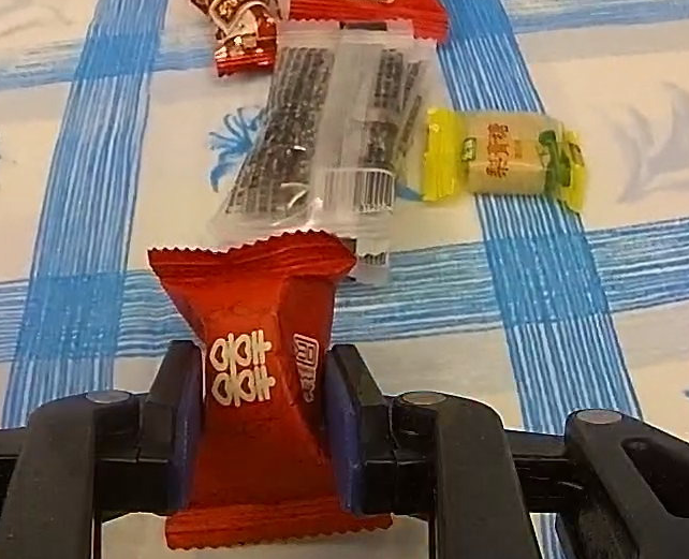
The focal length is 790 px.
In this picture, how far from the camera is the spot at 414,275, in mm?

Roughly 203 mm.

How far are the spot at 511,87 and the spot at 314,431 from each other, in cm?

Roughly 15.0 cm.

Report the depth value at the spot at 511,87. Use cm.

Roughly 24.4 cm.

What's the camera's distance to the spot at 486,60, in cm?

Roughly 25.3 cm.

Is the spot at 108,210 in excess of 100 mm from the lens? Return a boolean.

True

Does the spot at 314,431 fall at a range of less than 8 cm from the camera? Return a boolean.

False

